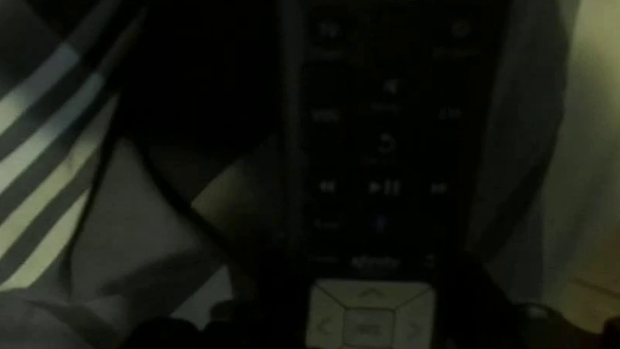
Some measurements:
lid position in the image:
lid not found
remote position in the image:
(389, 153)
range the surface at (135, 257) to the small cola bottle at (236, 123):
not found
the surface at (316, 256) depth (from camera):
14 centimetres
